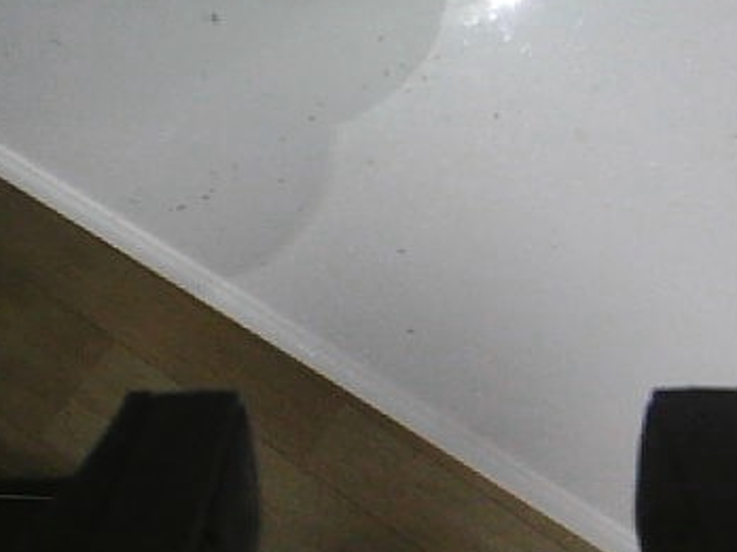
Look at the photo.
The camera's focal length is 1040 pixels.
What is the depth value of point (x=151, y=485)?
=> 9.6 cm.
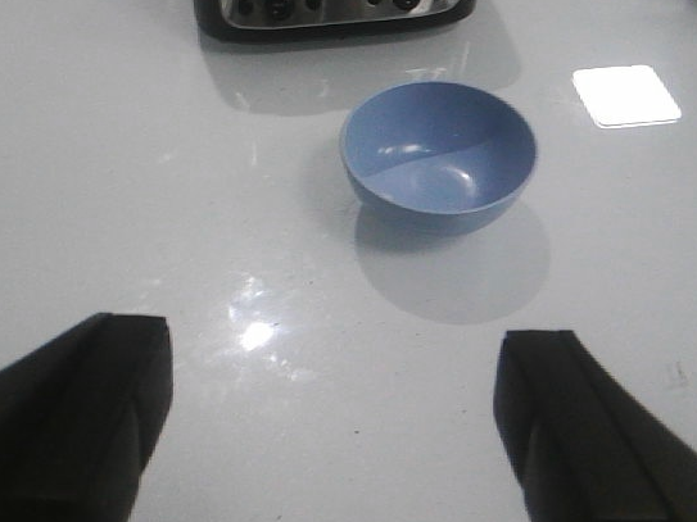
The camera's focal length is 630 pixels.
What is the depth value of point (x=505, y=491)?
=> 34.4 cm.
